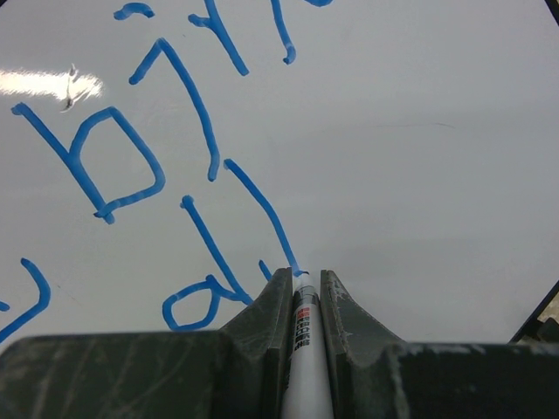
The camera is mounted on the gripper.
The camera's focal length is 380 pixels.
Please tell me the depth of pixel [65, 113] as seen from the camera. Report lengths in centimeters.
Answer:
Somewhere near 14.7 centimeters.
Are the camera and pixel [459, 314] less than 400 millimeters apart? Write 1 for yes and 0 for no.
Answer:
1
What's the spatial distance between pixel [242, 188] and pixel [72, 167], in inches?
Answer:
Roughly 2.6 inches.
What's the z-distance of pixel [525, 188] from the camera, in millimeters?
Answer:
199 millimeters, roughly.
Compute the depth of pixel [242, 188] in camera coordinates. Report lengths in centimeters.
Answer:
16.9 centimeters or so.
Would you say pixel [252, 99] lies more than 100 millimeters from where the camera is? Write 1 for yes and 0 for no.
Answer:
1
